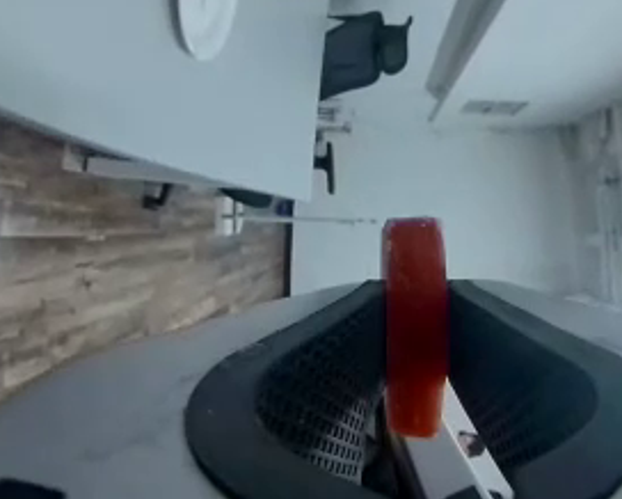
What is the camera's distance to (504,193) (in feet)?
10.387

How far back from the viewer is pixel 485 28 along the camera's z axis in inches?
49.66

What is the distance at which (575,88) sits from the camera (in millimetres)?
1807

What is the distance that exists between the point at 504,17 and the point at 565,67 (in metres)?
0.808

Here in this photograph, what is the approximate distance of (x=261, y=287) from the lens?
3101mm

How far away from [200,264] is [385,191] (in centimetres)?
200.7

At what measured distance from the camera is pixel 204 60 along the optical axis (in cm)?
35.4

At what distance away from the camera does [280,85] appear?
0.624 metres

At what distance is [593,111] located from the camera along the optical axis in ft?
7.446

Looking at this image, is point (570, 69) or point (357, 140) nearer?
point (570, 69)

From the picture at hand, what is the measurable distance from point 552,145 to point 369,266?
2.358m

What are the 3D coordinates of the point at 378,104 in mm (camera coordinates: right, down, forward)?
(573, -1278, 2868)

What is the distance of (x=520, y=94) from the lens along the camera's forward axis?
2.107 m

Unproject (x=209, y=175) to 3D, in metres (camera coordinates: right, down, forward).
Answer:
(-0.124, -0.083, 0.421)

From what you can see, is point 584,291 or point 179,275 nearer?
point 179,275

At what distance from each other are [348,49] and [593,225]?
321.0 centimetres

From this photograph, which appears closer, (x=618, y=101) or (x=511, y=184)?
(x=618, y=101)

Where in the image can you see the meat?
(415, 305)
